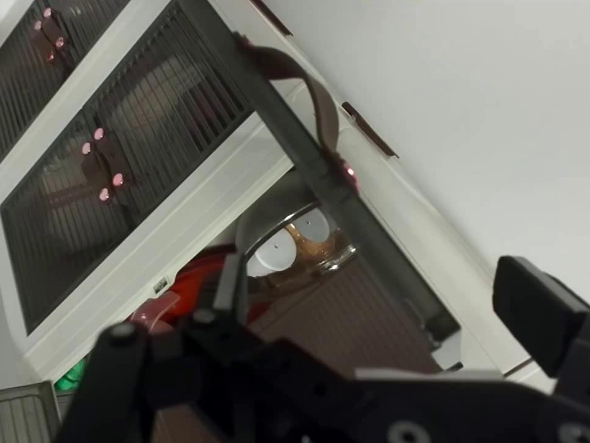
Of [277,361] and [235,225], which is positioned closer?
[277,361]

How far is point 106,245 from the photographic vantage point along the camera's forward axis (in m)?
0.506

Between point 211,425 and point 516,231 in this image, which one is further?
point 516,231

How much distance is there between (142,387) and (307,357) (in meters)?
0.036

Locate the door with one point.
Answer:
(320, 175)

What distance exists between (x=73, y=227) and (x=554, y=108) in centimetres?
56.3

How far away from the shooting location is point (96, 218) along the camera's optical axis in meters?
0.533

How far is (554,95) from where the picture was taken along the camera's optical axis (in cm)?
46.5

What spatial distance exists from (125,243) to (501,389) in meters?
0.435

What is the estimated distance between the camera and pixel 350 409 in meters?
0.078

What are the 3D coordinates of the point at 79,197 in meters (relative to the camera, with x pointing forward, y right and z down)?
(0.561, -0.271, -0.031)

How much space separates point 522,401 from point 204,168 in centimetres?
36.6

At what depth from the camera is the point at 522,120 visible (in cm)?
47.7

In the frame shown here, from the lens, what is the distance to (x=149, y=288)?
0.443 metres

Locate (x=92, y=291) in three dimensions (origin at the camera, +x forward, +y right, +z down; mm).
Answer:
(484, -220, 77)

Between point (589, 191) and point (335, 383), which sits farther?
point (589, 191)

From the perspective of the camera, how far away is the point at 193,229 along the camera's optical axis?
421 mm

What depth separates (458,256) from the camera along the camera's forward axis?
317mm
